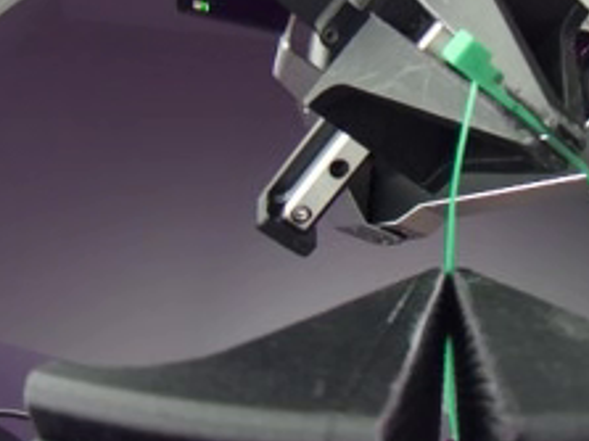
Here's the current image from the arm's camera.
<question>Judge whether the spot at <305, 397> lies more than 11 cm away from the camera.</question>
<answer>no</answer>
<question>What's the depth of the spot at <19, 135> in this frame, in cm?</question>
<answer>about 188.7 cm</answer>
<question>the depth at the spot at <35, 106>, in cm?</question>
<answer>about 200.4 cm</answer>
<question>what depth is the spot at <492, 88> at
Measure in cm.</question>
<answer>about 10.1 cm</answer>
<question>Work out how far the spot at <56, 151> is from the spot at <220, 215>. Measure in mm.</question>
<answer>about 606 mm</answer>
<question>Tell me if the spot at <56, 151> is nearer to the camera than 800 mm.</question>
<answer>no</answer>
